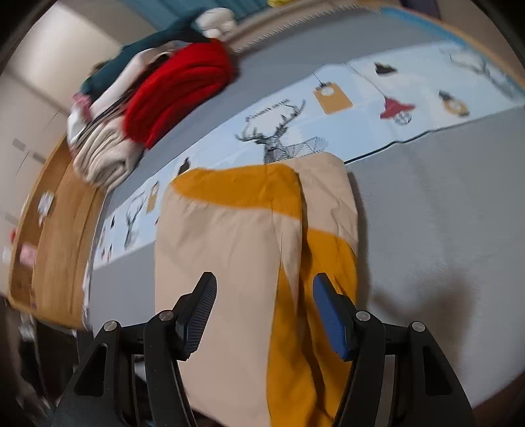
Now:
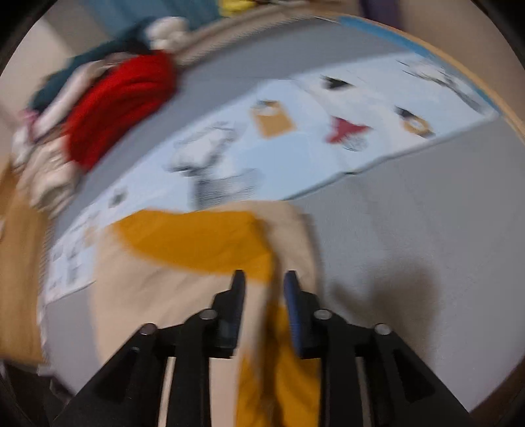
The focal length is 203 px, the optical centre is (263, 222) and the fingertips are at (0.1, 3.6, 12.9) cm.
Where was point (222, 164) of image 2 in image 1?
[290, 134]
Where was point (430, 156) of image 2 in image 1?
[467, 132]
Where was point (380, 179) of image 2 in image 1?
[424, 147]
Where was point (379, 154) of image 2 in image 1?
[425, 129]
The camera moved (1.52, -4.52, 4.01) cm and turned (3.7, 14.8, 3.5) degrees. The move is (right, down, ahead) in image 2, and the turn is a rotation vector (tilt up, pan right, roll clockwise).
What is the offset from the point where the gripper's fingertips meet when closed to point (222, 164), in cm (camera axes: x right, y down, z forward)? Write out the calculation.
In image 1: (290, 134)
Lens distortion: too large to triangulate
Depth: about 30.7 cm
Right of the camera: about -6.5 cm
Down from the camera: about -9.1 cm
Offset = (right, down, depth) - fingertips = (-6.5, -9.1, 30.7) - (0.1, 3.6, 12.9) = (-6.6, -12.7, 17.8) cm
Would closing now pinch that exact spot? no
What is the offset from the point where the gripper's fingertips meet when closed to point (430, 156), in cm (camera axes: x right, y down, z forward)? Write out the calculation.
In image 1: (467, 132)
Lens distortion: too large to triangulate
Depth: about 19.1 cm
Right of the camera: about 22.3 cm
Down from the camera: about -8.8 cm
Offset = (right, down, depth) - fingertips = (22.3, -8.8, 19.1) - (0.1, 3.6, 12.9) = (22.2, -12.4, 6.2) cm
Would closing now pinch that exact spot? no
